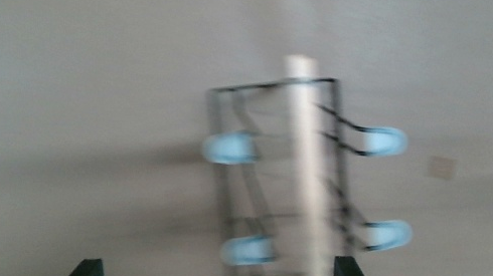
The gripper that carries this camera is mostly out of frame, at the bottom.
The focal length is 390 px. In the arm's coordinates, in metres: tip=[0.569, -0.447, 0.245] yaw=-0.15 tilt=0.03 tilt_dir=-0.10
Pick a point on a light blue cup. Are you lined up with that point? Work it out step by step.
Light blue cup: pixel (232, 148)
Spot straight below the gripper: (229, 155)
Error right in the picture: about 0.004 m
Error up in the picture: about 0.008 m
Picture right, in the arm's axes = (cos(yaw), sin(yaw)) = (cos(-0.15), sin(-0.15)) = (0.989, -0.149)
Picture up, in the arm's axes = (-sin(yaw), cos(yaw)) = (0.149, 0.989)
Move = error right * picture right + error up * picture up = 0.004 * (0.989, -0.149) + 0.008 * (0.149, 0.989) = (0.005, 0.007) m
Goal = tip + move = (0.569, -0.447) + (0.005, 0.007) = (0.574, -0.440) m
Distance to move = sqrt(0.005^2 + 0.007^2) = 0.009 m
Lined up (within 0.02 m)? 0.009 < 0.02, so yes
